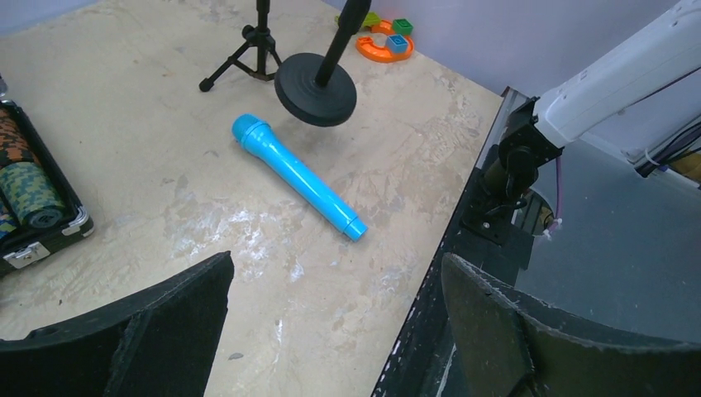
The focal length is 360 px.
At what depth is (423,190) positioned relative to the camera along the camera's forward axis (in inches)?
21.45

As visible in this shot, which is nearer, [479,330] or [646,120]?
[479,330]

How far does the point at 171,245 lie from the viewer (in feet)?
1.342

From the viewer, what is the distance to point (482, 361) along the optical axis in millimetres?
102

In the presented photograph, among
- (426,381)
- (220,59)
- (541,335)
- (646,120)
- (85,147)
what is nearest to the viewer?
(541,335)

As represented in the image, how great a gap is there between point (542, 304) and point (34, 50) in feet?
2.362

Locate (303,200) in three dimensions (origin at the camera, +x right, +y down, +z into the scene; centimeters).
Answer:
(-7.1, -0.1, 48.4)

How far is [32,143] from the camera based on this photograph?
0.404m

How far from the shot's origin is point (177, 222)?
42.6cm

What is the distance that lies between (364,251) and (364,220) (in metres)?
0.047

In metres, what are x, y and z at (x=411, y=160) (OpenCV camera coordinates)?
(0.089, -0.066, 0.573)

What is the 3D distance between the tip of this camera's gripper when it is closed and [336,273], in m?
0.297

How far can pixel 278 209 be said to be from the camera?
1.536ft

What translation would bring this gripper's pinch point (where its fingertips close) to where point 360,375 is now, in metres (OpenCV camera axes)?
(0.013, 0.162, 0.232)

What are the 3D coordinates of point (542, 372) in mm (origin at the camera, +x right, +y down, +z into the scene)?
(38, 34, 71)

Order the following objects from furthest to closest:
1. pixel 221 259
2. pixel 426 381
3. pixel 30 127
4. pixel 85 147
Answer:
1. pixel 85 147
2. pixel 30 127
3. pixel 426 381
4. pixel 221 259

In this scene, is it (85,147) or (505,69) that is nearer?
(85,147)

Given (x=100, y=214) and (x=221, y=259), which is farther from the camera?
(x=100, y=214)

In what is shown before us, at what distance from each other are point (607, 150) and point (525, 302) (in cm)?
77.7

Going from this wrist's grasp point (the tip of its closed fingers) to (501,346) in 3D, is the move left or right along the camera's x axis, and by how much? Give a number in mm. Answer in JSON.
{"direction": "right", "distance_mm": 45}

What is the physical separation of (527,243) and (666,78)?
26.1 cm

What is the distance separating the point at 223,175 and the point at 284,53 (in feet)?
0.972

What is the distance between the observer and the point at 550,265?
0.514 meters

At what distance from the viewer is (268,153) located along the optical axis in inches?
18.66

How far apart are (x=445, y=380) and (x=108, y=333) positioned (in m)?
0.392

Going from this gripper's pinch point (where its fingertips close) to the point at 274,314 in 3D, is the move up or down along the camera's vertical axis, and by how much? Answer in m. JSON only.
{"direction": "down", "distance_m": 0.101}

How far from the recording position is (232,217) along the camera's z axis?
1.464ft
